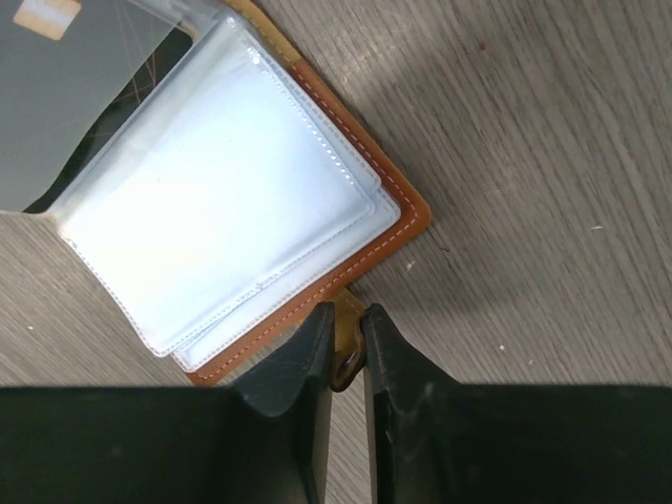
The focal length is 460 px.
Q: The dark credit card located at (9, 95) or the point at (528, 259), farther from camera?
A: the point at (528, 259)
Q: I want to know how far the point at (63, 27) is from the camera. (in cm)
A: 9.7 centimeters
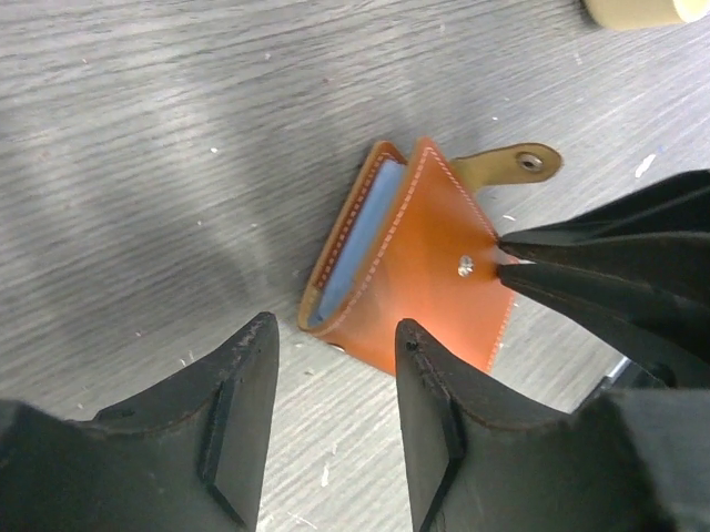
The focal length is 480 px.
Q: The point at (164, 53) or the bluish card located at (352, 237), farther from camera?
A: the bluish card located at (352, 237)
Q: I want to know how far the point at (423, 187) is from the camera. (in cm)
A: 16.3 centimeters
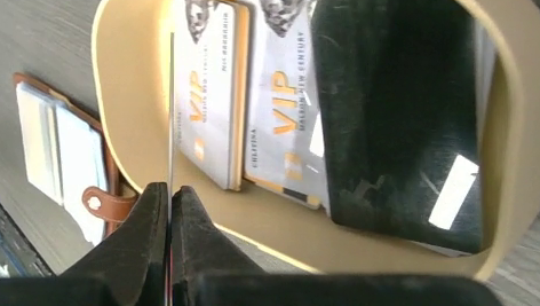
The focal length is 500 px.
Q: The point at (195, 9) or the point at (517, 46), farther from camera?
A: the point at (195, 9)
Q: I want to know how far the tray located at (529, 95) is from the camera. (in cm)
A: 12.4 centimeters
